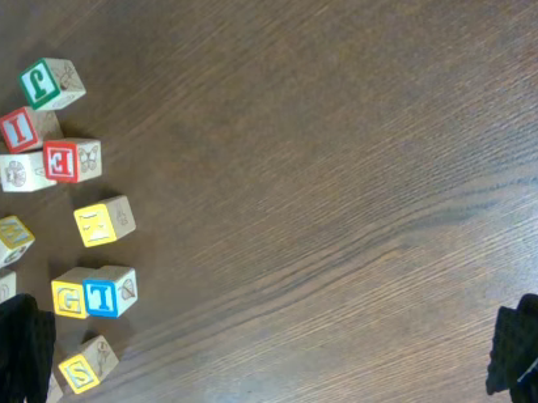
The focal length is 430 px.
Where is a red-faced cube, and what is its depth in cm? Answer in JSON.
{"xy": [70, 153], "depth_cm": 32.1}
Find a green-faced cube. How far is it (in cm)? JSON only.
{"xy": [50, 81], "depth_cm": 31.4}
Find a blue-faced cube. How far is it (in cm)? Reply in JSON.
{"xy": [111, 291], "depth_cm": 33.3}
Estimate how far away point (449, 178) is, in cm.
28.2
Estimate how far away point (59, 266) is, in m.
0.381
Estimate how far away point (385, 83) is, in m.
0.282
